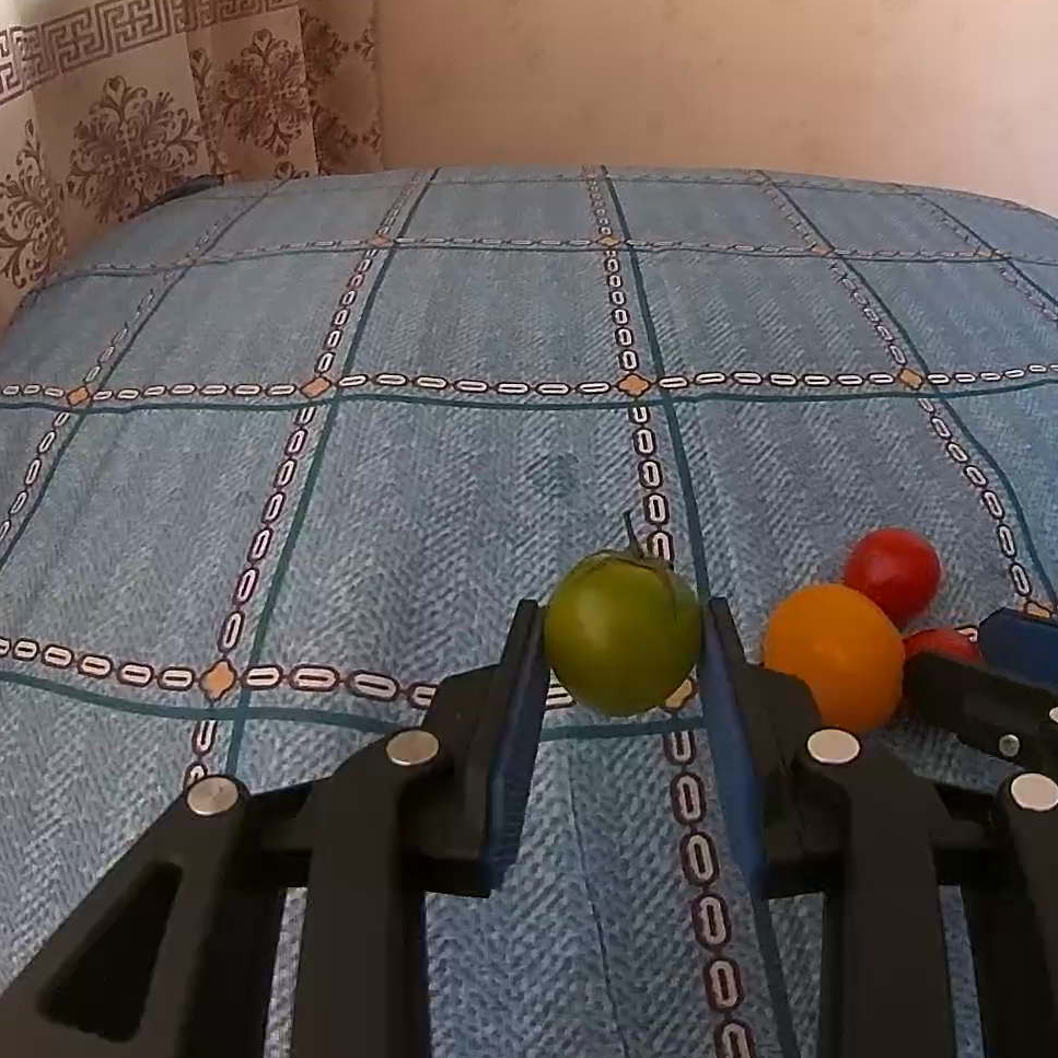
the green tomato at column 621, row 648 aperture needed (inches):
1.1
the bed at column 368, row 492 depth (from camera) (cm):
20.9
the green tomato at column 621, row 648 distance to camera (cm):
10.6
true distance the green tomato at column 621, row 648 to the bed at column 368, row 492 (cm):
13.4
